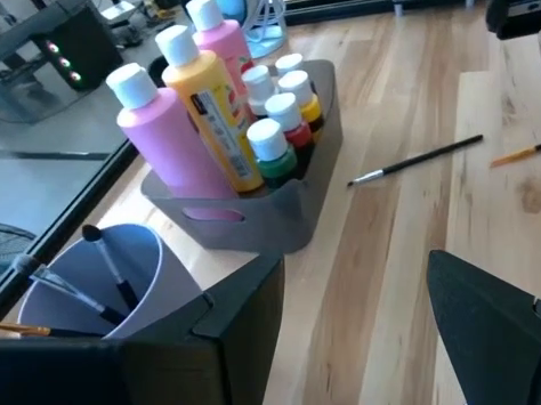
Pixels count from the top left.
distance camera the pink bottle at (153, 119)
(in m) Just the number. 0.263
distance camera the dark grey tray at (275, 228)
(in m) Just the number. 0.299
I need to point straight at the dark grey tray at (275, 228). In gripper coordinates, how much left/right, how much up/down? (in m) left by 0.048 and down by 0.063
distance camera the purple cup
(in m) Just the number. 0.222
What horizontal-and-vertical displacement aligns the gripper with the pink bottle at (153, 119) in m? left by 0.131 and up by 0.025
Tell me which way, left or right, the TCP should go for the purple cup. left
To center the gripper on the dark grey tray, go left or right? left
